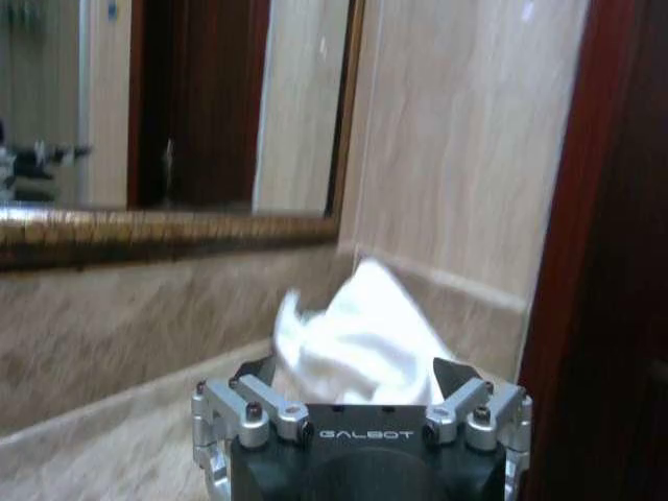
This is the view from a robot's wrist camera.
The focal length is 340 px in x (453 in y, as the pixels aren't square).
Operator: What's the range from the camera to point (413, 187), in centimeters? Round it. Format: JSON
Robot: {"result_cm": 72}
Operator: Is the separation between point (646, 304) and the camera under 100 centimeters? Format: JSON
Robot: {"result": true}
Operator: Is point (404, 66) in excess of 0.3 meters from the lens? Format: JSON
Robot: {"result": true}
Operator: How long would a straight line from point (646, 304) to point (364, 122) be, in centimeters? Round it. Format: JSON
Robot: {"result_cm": 58}
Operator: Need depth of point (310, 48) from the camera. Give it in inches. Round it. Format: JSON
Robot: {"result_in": 34}
